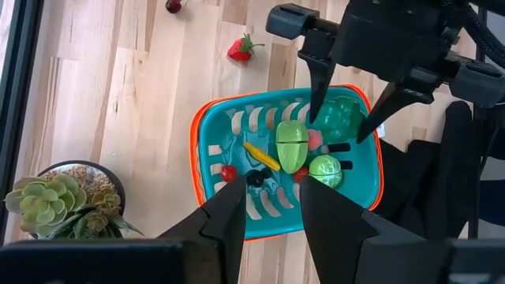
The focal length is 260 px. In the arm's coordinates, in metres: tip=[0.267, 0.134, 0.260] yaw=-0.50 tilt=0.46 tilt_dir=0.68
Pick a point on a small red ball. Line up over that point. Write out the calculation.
Small red ball: pixel (229, 171)
Where the gripper would land: (227, 171)
Gap right in the picture ~ 0.002 m
Gap up in the picture ~ 0.001 m
Picture right, in the arm's axes = (cos(yaw), sin(yaw)) = (cos(-0.50), sin(-0.50)) = (0.878, -0.479)
Picture up, in the arm's axes = (-sin(yaw), cos(yaw)) = (0.479, 0.878)
Move = gap right * picture right + gap up * picture up = 0.002 * (0.878, -0.479) + 0.001 * (0.479, 0.878) = (0.002, 0.000) m
New position = tip + move = (0.267, 0.134) + (0.002, 0.000) = (0.269, 0.134) m
Distance to move = sqrt(0.002**2 + 0.000**2) = 0.002 m
Lined up before moving (within 0.02 m)? 0.002 < 0.02, so yes
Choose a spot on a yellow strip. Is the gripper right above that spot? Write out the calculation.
Yellow strip: pixel (262, 155)
Where the gripper would land: (227, 171)
Gap right in the picture ~ 0.051 m
Gap up in the picture ~ 0.024 m
Picture right, in the arm's axes = (cos(yaw), sin(yaw)) = (cos(-0.50), sin(-0.50)) = (0.878, -0.479)
Picture up, in the arm's axes = (-sin(yaw), cos(yaw)) = (0.479, 0.878)
Move = gap right * picture right + gap up * picture up = 0.051 * (0.878, -0.479) + 0.024 * (0.479, 0.878) = (0.056, -0.003) m
New position = tip + move = (0.267, 0.134) + (0.056, -0.003) = (0.323, 0.131) m
Distance to move = sqrt(0.056**2 + (-0.003)**2) = 0.056 m
Lined up (within 0.02 m)? 0.056 >= 0.02, so no
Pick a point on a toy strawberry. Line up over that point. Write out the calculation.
Toy strawberry: pixel (244, 48)
Where the gripper would land: (227, 171)
Gap right in the picture ~ 0.021 m
Gap up in the picture ~ 0.176 m
Picture right, in the arm's axes = (cos(yaw), sin(yaw)) = (cos(-0.50), sin(-0.50)) = (0.878, -0.479)
Picture up, in the arm's axes = (-sin(yaw), cos(yaw)) = (0.479, 0.878)
Move = gap right * picture right + gap up * picture up = 0.021 * (0.878, -0.479) + 0.176 * (0.479, 0.878) = (0.103, 0.144) m
New position = tip + move = (0.267, 0.134) + (0.103, 0.144) = (0.370, 0.278) m
Distance to move = sqrt(0.103**2 + 0.144**2) = 0.177 m
Lined up before moving (within 0.02 m)? 0.177 >= 0.02, so no
